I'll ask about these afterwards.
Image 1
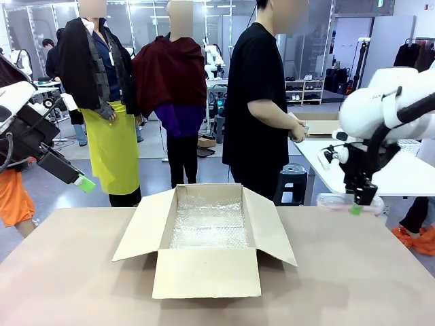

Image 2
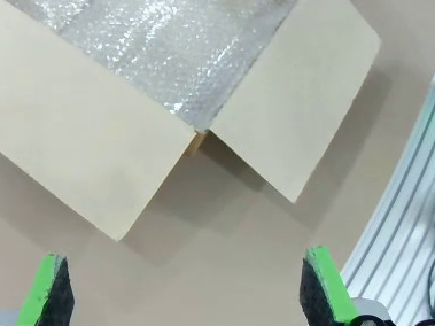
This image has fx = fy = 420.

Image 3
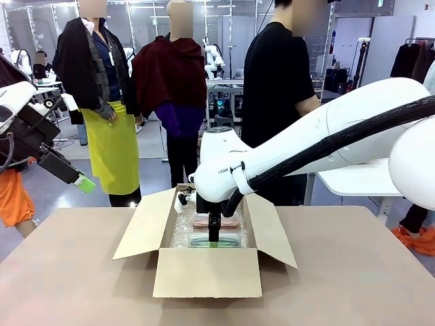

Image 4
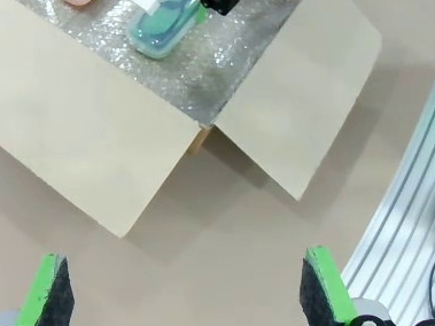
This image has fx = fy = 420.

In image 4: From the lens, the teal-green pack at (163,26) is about 0.474 meters away.
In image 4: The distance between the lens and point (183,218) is 0.464 meters.
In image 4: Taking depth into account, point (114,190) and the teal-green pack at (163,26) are 0.215 meters apart.
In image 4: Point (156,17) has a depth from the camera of 0.478 meters.
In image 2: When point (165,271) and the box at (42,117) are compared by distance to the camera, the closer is the box at (42,117).
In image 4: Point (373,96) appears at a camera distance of 0.544 meters.
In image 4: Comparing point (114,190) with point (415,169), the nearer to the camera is point (114,190).
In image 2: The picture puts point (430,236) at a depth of 0.687 meters.
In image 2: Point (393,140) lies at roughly 0.540 meters from the camera.
